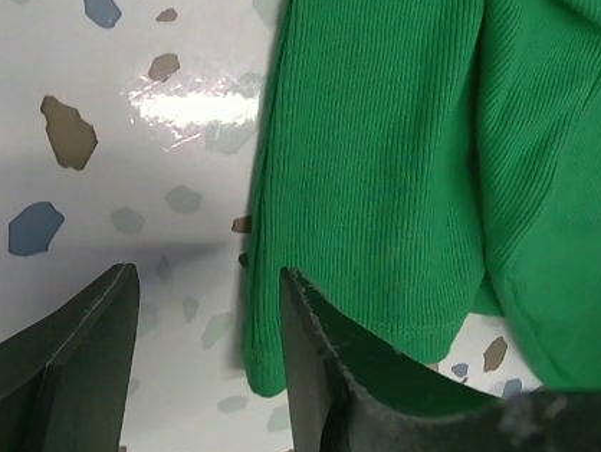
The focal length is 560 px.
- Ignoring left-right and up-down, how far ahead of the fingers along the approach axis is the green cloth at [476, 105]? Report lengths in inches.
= 2.2
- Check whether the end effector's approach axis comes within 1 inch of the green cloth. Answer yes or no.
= No
